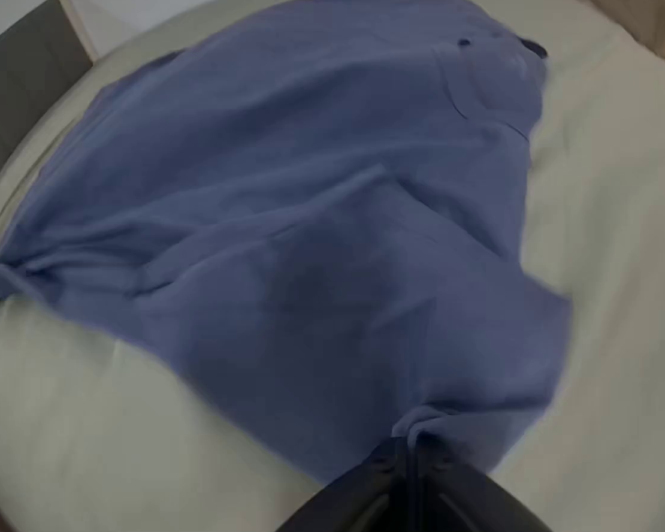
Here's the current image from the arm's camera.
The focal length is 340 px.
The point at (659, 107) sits 8 in from the camera.
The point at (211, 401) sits 6 in from the camera.
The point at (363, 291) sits 6 in from the camera.
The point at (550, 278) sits 5 in from the camera.
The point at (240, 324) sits 6 in from the camera.
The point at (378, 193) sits 7 in from the camera.
